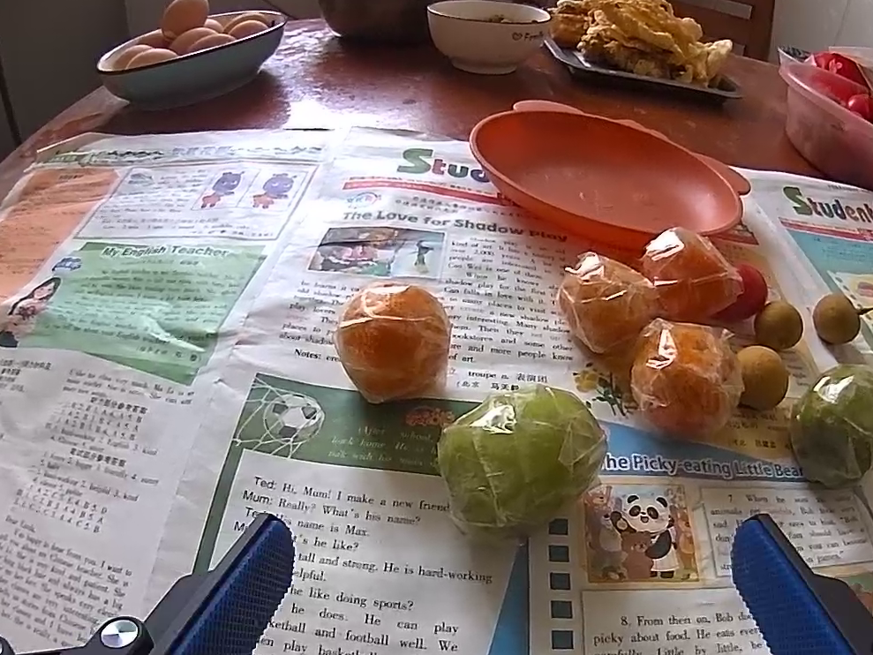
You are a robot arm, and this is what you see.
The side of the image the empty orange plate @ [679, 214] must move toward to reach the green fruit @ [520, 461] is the left.
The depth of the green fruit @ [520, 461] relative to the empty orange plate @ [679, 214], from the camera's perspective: closer.
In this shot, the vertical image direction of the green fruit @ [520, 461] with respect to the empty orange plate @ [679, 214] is down.
